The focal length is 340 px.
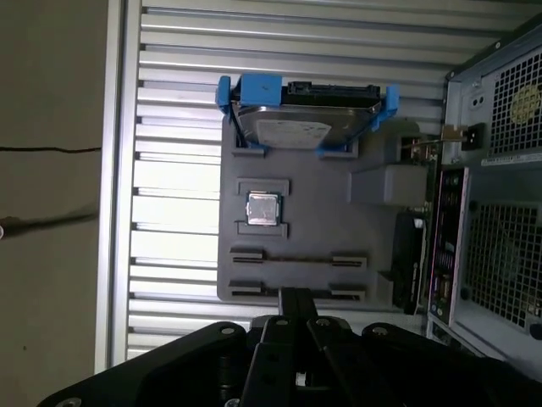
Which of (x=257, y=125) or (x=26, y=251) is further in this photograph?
(x=26, y=251)

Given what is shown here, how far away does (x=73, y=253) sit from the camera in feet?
3.792

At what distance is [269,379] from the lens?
8.1 centimetres

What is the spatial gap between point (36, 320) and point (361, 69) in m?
1.350

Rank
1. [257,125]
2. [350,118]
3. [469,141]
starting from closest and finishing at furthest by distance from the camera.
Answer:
1. [350,118]
2. [257,125]
3. [469,141]

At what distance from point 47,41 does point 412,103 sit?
1.283 m

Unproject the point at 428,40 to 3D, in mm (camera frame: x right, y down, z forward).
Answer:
(173, -185, 367)

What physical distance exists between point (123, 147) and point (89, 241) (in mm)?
931

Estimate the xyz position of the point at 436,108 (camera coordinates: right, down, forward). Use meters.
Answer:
(0.184, -0.111, 0.371)

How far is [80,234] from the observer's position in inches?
45.38

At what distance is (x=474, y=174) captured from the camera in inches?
12.01

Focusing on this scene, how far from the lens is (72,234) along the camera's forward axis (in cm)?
115.3

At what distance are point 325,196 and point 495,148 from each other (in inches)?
6.46

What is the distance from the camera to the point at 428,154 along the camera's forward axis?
0.291 metres

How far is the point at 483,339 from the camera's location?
0.278 metres

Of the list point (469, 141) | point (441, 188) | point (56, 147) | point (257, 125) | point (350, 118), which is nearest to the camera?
point (350, 118)

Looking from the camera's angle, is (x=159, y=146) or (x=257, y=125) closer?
(x=257, y=125)

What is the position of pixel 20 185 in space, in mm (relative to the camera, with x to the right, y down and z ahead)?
(-874, -77, 1152)

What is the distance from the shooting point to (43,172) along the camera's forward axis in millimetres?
1150

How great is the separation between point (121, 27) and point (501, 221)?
1.375 ft

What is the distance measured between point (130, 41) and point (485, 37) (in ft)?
1.288

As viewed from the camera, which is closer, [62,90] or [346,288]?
[346,288]

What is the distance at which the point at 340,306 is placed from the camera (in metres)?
0.380
